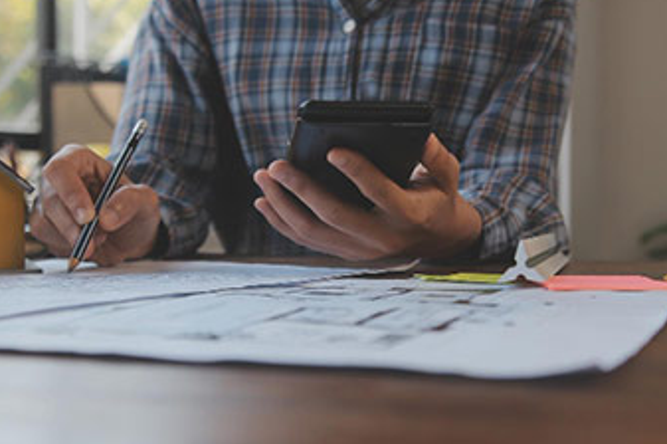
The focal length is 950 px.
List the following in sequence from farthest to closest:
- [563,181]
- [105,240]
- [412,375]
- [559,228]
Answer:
[563,181], [559,228], [105,240], [412,375]

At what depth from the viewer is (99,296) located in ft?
1.79

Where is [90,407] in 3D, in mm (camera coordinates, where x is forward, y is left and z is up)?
(269, 67, -51)

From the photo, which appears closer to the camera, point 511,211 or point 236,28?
point 511,211

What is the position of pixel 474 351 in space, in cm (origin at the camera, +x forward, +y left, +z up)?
(33, -5, -5)

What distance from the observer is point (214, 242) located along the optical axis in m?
2.39

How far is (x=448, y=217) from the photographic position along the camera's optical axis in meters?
0.85

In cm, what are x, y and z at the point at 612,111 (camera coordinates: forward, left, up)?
(290, -86, 34)

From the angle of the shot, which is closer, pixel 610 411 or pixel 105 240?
pixel 610 411

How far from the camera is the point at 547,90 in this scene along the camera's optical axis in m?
1.25

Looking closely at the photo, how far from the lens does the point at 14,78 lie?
290 cm

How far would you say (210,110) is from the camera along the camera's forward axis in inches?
52.0

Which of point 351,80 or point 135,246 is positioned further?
point 351,80

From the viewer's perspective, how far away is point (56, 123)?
2247 mm

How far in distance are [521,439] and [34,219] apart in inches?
30.6

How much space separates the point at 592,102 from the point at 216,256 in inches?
78.4

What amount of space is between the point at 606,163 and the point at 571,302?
8.35ft

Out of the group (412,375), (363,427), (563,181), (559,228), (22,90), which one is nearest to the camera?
(363,427)

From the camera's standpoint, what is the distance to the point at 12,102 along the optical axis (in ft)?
9.57

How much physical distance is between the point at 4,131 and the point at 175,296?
7.25ft

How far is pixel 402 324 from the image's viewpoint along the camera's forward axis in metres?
0.40

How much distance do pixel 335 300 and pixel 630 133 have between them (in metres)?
2.57

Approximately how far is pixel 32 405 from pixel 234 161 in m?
1.11
